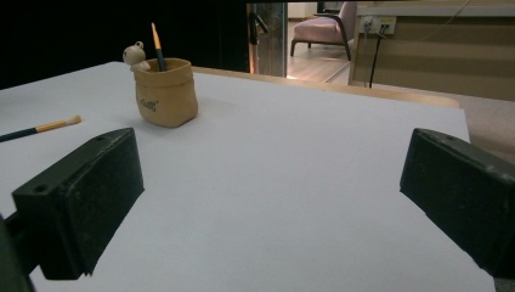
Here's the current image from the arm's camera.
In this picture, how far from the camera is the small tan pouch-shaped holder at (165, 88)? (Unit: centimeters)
32.7 cm

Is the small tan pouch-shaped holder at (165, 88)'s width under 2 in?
no

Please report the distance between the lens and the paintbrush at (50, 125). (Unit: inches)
14.5 in

